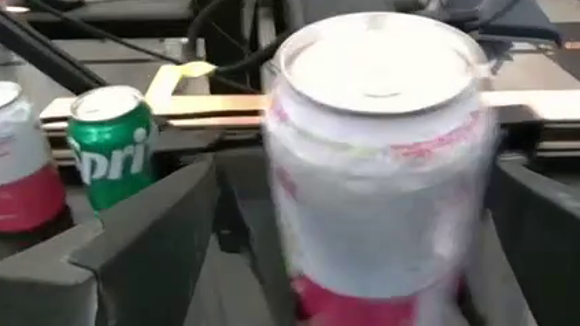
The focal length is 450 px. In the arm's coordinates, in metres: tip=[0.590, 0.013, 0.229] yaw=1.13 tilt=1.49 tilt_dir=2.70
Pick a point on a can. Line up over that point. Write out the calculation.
Can: at (375, 132)
Where the gripper would land: (354, 181)
Offset right in the image ≈ 0.005 m
Offset up in the image ≈ 0.003 m
Image right, in the arm's axes = (cos(yaw), sin(yaw)) = (cos(1.13), sin(1.13)) = (0.427, 0.904)
Image up, in the arm's axes = (-sin(yaw), cos(yaw)) = (-0.904, 0.427)
Move = offset right × image right + offset up × image up = 0.005 × (0.427, 0.904) + 0.003 × (-0.904, 0.427) = (-0.001, 0.006) m
Target = tip + move = (0.590, 0.013) + (-0.001, 0.006) = (0.589, 0.019) m
Distance to move = √((-0.001)² + 0.006²) = 0.006 m
Lined up before moving (within 0.02 m)? 0.006 < 0.02, so yes
